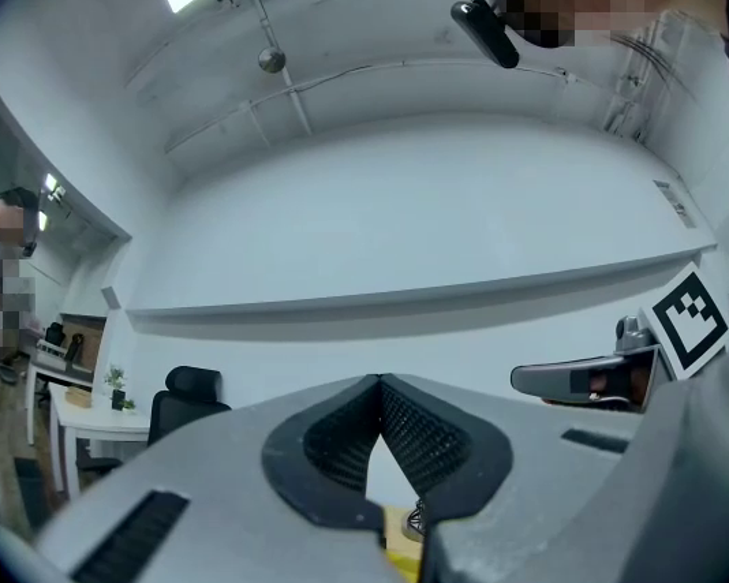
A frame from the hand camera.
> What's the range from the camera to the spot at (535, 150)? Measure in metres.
1.029 m
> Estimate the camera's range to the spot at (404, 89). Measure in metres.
1.230 m
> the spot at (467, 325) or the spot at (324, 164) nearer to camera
the spot at (467, 325)
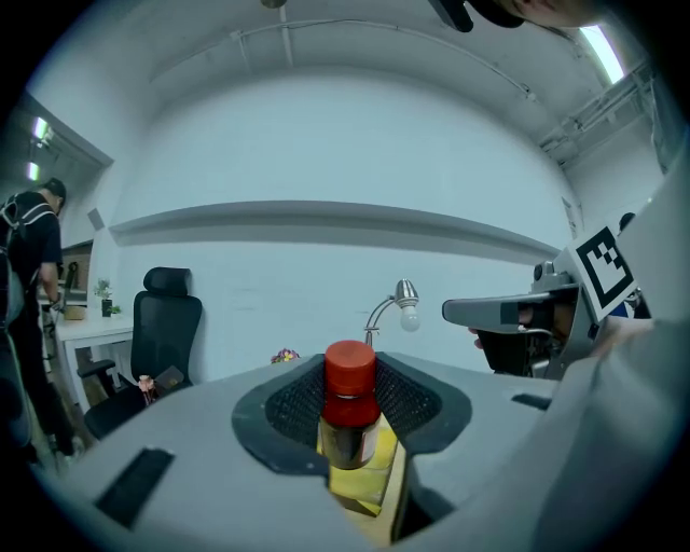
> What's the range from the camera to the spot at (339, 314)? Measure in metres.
0.817 m
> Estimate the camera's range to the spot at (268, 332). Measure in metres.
0.783 m
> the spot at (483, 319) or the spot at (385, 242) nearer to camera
the spot at (483, 319)
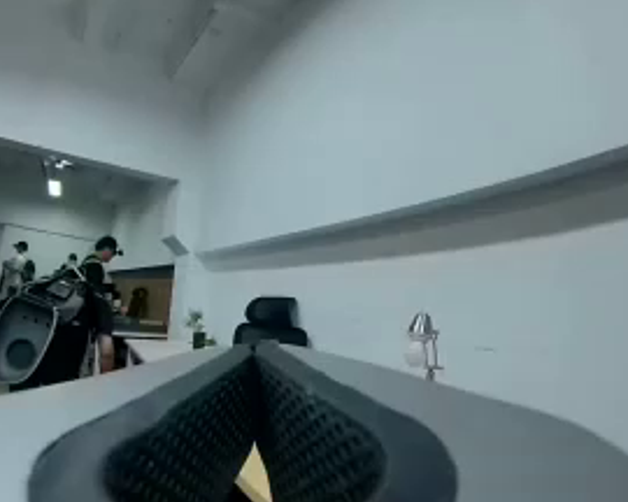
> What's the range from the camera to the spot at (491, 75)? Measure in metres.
1.060 m
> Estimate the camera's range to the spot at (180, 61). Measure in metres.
2.706 m
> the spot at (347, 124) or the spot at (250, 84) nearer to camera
the spot at (347, 124)
